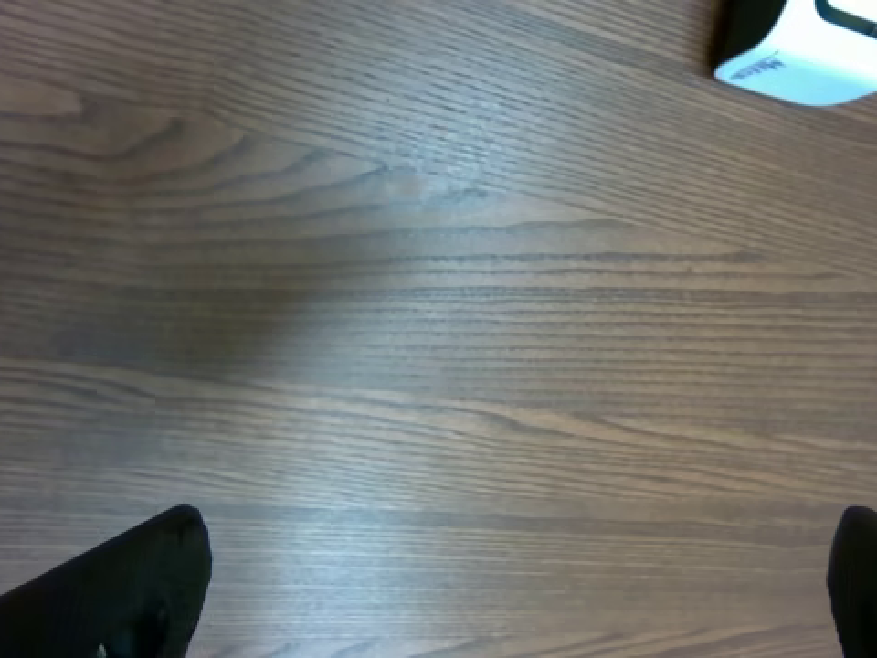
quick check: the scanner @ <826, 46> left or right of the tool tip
right

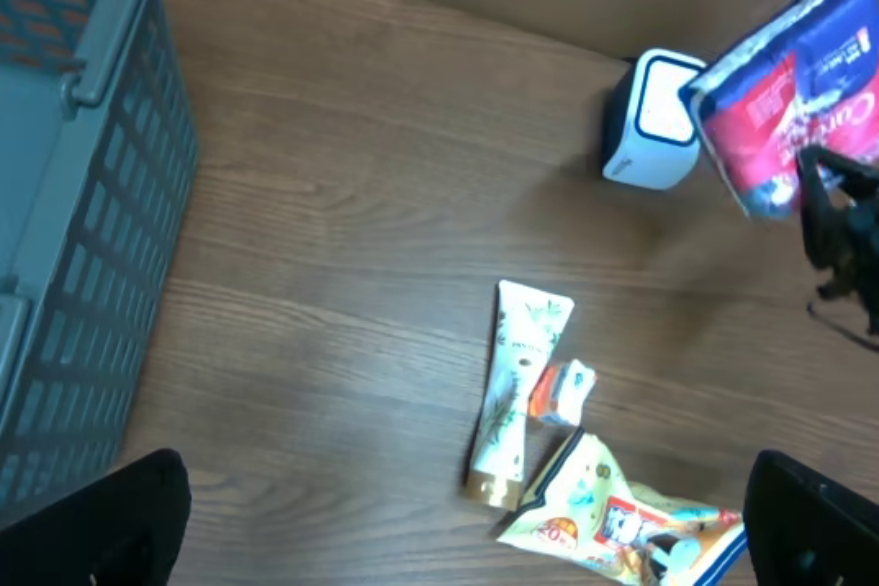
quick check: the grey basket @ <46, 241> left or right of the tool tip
left

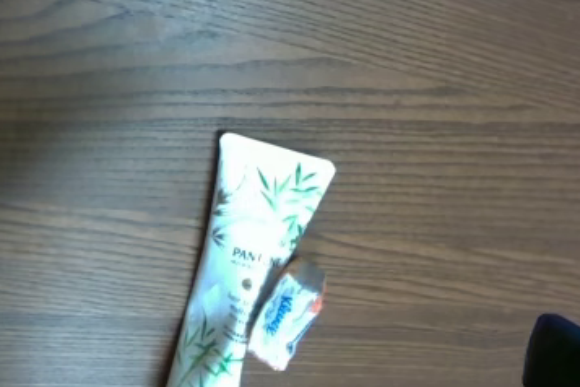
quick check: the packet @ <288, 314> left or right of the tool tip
right

